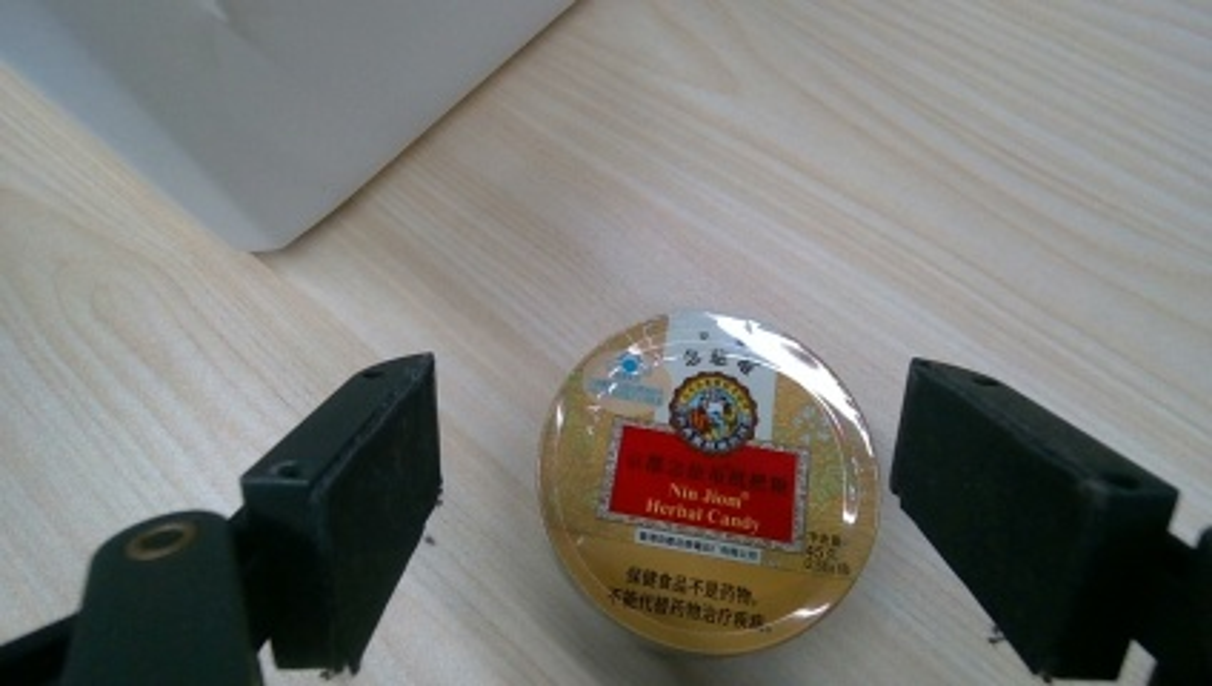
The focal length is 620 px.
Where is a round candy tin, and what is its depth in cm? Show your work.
Pixel: (710, 478)
Edges: (541, 483), (876, 483)
Apparent span = 876 - 541 = 335 px
True span ≈ 6.7 cm
Depth = focal length · true span / apparent span = 620 · 6.7 / 335 = 12.4 cm
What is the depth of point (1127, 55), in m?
0.20
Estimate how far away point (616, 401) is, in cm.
13.0
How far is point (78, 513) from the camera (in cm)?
14.5
